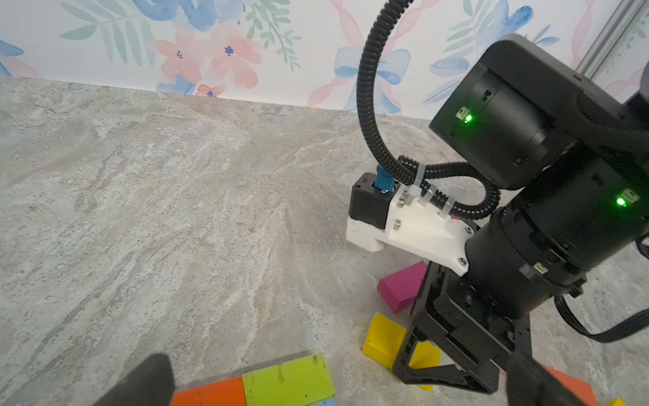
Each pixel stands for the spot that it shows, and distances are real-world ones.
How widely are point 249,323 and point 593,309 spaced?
382 mm

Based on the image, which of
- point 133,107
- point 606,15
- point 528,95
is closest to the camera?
point 528,95

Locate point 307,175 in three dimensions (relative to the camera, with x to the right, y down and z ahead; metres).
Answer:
(-0.020, -0.033, 0.429)

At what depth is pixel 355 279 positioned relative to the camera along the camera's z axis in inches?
13.35

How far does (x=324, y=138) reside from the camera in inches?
19.73

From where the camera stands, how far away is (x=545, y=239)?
0.587 ft

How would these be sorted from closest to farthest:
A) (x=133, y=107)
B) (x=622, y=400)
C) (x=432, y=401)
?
(x=432, y=401) → (x=622, y=400) → (x=133, y=107)

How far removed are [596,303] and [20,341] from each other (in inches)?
21.12

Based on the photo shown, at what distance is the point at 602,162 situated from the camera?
15.0cm

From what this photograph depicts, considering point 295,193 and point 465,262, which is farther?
point 295,193

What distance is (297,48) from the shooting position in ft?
1.688

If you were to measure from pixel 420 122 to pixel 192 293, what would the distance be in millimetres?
474

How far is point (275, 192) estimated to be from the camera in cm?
39.3

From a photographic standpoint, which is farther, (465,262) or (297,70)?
(297,70)

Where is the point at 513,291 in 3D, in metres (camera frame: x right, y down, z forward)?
(0.108, 0.047, 0.199)

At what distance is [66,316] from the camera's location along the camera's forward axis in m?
0.259

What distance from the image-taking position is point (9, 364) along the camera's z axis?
0.234 meters

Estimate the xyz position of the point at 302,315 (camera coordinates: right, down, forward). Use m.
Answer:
(-0.017, 0.086, 0.301)

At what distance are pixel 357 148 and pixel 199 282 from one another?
11.27 inches

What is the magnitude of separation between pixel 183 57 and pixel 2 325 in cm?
35.3

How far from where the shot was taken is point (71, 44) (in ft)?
1.432

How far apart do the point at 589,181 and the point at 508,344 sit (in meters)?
0.096
